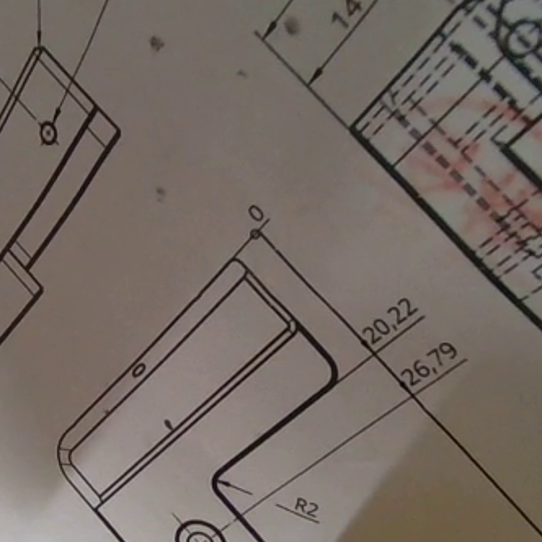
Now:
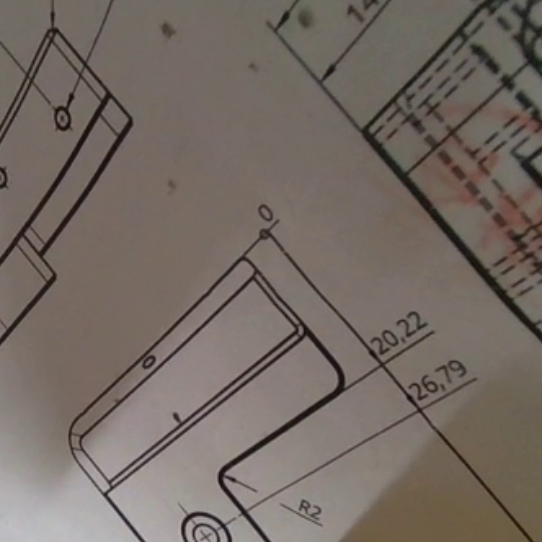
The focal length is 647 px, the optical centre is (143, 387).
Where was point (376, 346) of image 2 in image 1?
moved
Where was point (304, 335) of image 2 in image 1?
moved
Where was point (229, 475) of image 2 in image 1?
moved
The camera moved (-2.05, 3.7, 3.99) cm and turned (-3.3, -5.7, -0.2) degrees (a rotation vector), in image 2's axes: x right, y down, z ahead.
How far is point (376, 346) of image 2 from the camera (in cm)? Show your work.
Match in image 1: it moved, so can't triangulate
Depth: about 7.0 cm
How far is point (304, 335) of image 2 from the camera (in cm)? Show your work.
Match in image 1: it moved, so can't triangulate
Depth: about 7.5 cm
